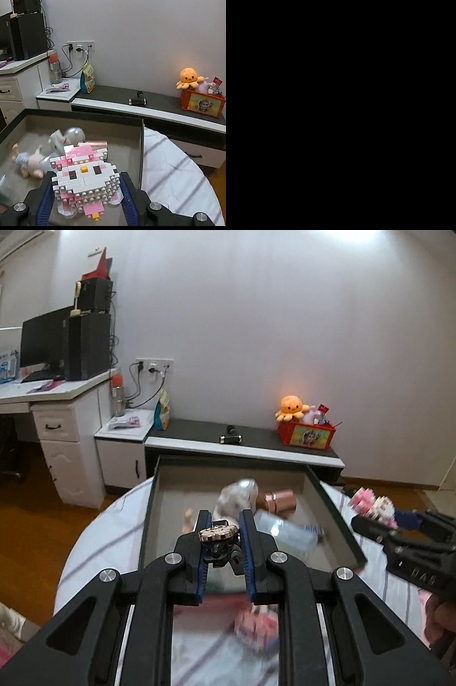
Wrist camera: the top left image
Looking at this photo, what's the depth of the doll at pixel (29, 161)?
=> about 9.3 inches
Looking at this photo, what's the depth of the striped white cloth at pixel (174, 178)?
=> about 10.4 inches
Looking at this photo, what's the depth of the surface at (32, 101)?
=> about 45.0 inches
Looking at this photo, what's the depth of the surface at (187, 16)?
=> about 37.9 inches
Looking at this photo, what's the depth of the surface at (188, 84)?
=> about 41.0 inches
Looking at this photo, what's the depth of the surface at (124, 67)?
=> about 51.2 inches
